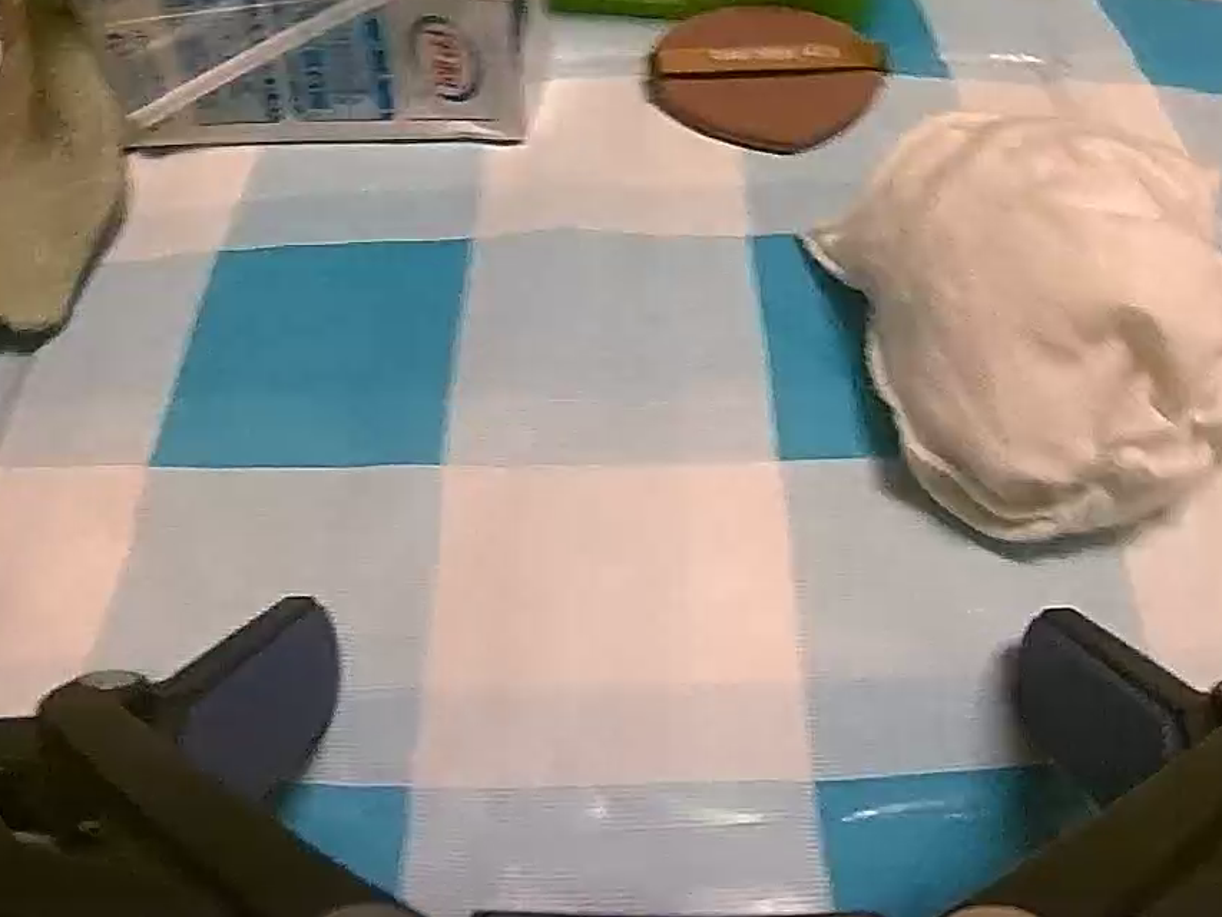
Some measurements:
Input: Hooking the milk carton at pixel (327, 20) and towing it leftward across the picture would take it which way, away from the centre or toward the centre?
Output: away from the centre
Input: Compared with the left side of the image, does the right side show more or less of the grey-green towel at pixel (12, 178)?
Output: less
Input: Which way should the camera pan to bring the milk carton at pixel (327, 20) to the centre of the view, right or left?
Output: left
